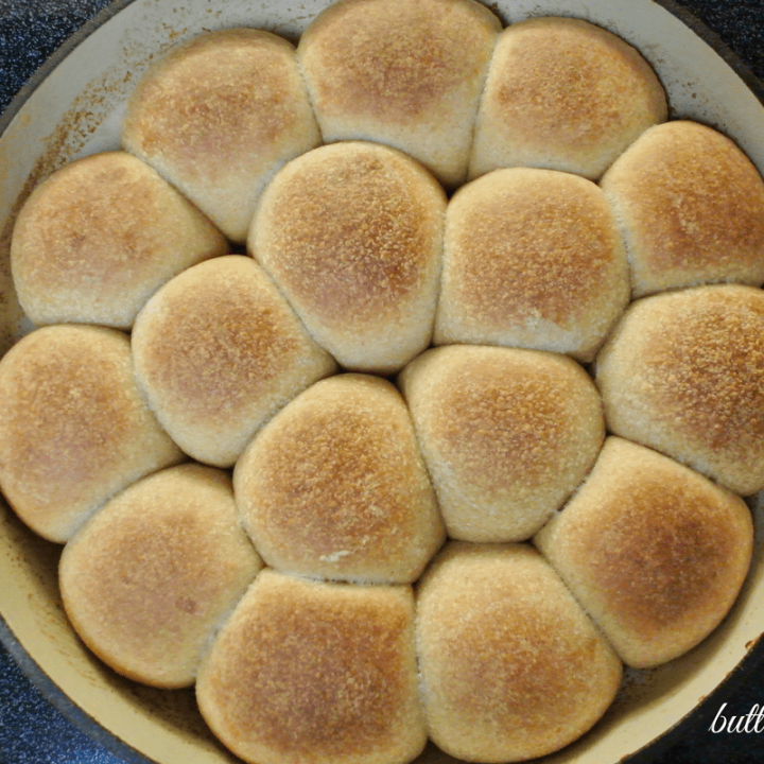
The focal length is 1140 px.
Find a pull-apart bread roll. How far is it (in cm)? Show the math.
Location: (649, 552)
Edge pixels: (605, 444), (692, 645)
Span in the image = √((692 − 605)² + (645 − 444)²) = 219 px
Physical span ≈ 6.7 cm
Distance from the camera = focal length × physical span / span in the image = 1140 × 6.7 / 219 = 34.9 cm
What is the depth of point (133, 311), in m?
0.373
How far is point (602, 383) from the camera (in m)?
0.362
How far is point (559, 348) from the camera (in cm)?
35.7
